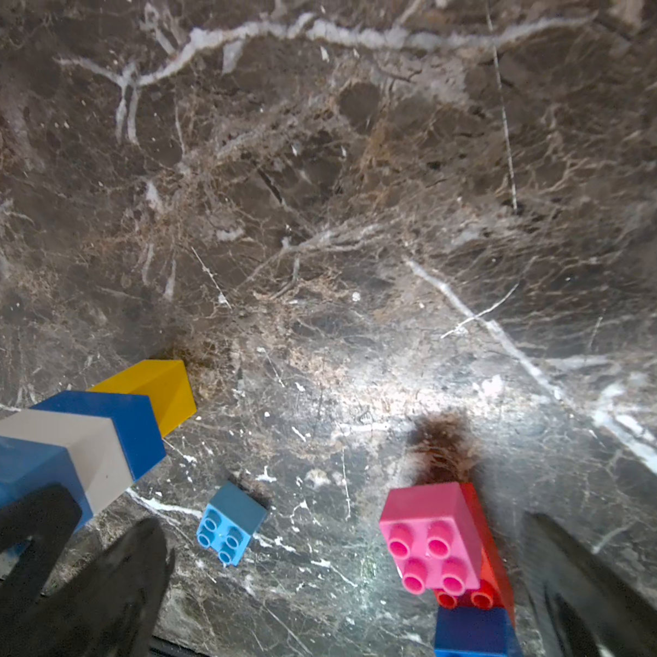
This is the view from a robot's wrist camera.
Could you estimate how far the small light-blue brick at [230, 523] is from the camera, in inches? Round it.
9in
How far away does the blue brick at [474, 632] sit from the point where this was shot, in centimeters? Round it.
16cm
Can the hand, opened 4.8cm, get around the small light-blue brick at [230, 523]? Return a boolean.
true
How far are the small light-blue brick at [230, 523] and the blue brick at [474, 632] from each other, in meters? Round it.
0.14m
